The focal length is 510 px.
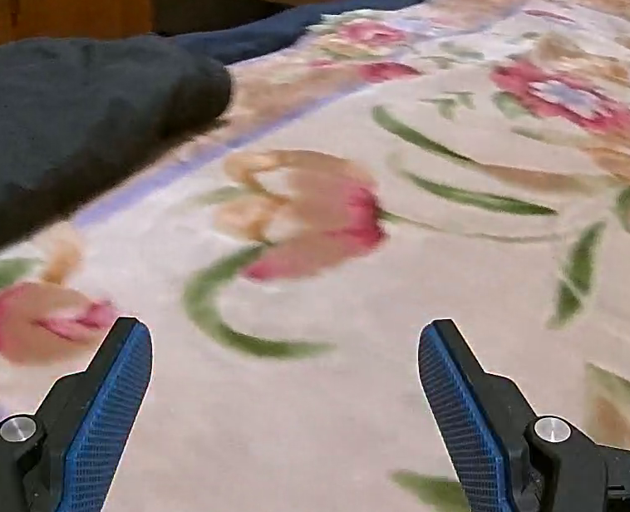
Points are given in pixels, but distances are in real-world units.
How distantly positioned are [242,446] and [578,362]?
13.7 cm

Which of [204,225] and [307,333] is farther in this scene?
[204,225]

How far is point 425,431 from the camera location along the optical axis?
0.172m

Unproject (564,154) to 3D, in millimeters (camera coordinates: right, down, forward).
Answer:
(178, -68, 339)

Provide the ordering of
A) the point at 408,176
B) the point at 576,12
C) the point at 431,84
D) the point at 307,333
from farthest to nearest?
the point at 576,12 > the point at 431,84 > the point at 408,176 > the point at 307,333

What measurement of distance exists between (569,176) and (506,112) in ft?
0.308

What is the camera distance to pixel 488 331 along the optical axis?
0.210 metres

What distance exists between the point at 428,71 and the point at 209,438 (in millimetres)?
377

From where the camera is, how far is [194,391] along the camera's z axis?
0.586ft

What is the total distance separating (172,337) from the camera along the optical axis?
0.196 m

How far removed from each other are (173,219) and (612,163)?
304mm

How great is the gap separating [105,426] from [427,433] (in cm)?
11.8

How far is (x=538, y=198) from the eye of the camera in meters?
0.292

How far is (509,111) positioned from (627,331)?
0.232m

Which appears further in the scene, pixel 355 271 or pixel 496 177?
pixel 496 177

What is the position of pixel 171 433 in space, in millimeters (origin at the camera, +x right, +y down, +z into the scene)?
(-46, 60, 164)

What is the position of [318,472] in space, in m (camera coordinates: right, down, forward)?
(0.002, 0.069, 0.158)

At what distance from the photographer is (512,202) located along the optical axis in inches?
11.27

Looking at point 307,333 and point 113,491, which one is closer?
point 113,491

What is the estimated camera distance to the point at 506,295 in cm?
22.8

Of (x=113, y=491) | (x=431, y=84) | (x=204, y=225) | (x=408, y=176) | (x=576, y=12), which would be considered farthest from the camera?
(x=576, y=12)

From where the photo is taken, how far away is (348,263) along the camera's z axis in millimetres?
238

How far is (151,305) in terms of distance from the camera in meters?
0.208
